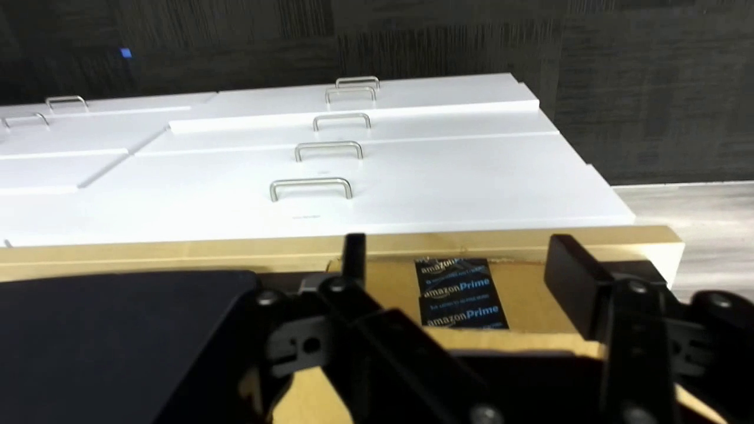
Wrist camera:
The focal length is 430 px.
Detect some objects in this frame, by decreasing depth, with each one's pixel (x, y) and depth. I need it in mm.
white drawer cabinet: [72, 108]; 1142 mm
white drawer cabinet: [246, 109]; 985 mm
white drawer cabinet: [92, 134]; 927 mm
white drawer cabinet: [435, 126]; 809 mm
white drawer cabinet: [52, 175]; 735 mm
white drawer cabinet: [471, 184]; 584 mm
cardboard box: [528, 305]; 371 mm

